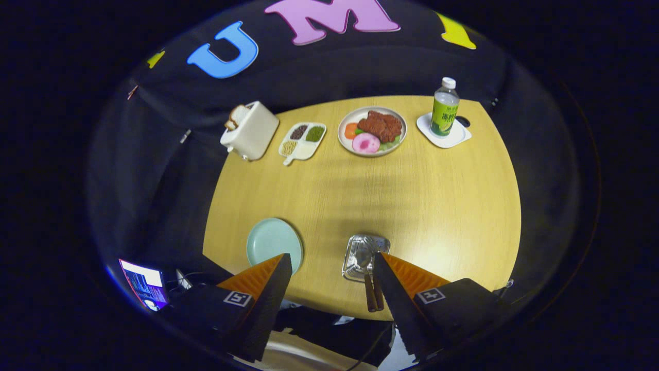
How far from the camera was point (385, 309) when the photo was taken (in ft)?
0.907

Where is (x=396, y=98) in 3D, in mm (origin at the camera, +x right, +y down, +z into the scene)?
(222, -381, 482)

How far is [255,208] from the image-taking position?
52.2cm

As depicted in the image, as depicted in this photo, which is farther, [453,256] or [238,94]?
[238,94]

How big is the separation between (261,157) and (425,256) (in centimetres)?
65.4

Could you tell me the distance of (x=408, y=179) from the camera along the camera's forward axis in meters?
0.375

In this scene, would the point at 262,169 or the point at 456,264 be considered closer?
the point at 456,264

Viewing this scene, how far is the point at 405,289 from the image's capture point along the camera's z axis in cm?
7.8

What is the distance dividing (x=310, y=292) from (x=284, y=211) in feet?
0.886

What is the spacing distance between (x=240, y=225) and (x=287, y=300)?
0.326 metres

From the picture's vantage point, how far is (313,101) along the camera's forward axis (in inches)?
24.54

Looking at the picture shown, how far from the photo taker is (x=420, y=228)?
0.325m

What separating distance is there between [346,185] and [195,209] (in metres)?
1.001

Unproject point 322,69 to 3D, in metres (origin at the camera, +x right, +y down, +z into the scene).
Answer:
(-0.041, -0.506, 0.448)

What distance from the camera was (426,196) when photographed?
0.345 metres

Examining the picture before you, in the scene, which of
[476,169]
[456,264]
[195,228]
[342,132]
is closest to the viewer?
[456,264]

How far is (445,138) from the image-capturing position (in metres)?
0.358

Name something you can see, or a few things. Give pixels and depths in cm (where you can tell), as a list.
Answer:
- coaster (460, 137): 34.1 cm
- toaster (251, 129): 51.9 cm
- bottle (445, 107): 25.7 cm
- table (391, 196): 37.7 cm
- wire holder (353, 258)
- divided dish (302, 140): 53.8 cm
